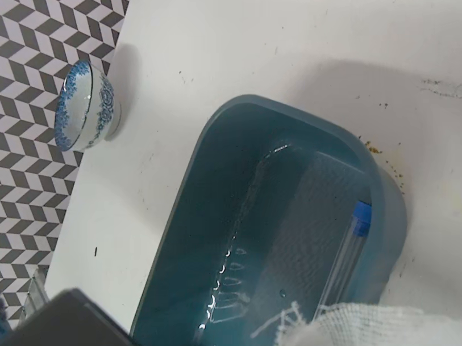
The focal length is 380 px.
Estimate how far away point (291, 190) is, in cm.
30.4
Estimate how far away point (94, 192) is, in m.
0.539
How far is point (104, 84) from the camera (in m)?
0.483
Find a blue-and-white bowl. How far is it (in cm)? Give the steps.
Pixel: (96, 102)
Opposite edges: (88, 63), (88, 147)
Span in pixels = 147 − 63 = 84 px
Physical span ≈ 11.2 cm
Depth = focal length × physical span ÷ span in pixels = 380 × 11.2 ÷ 84 = 50.7 cm
